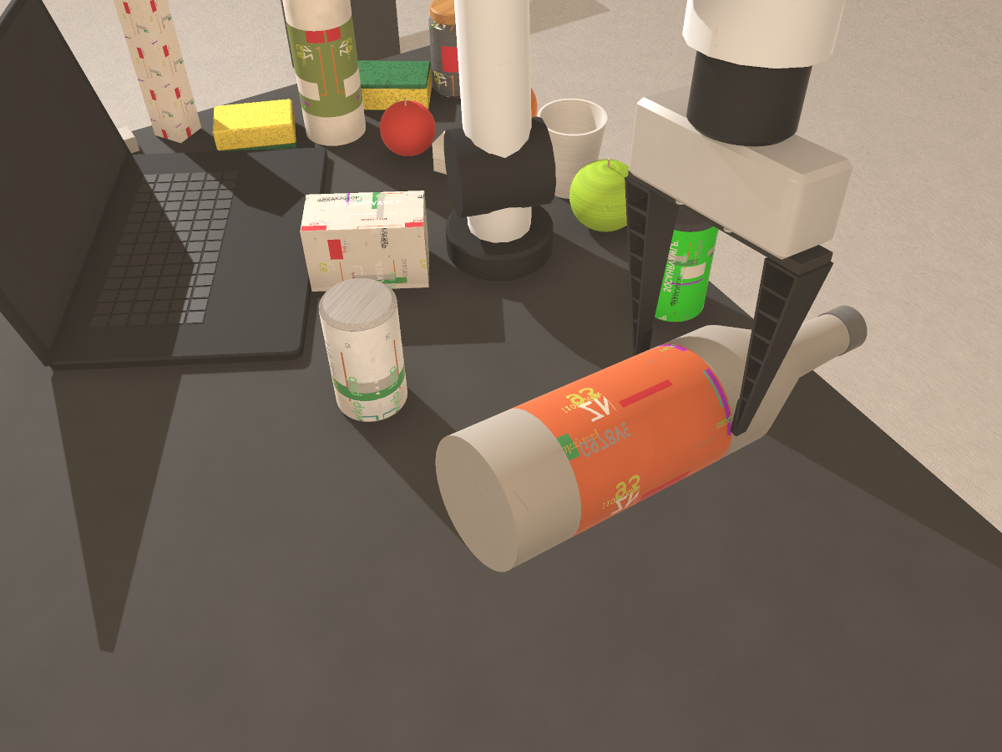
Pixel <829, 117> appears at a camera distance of 2.630m.
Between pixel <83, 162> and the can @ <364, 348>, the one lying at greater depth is pixel <83, 162>.
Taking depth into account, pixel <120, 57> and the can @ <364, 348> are 2.529m apart.
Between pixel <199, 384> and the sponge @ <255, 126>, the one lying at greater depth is the sponge @ <255, 126>.
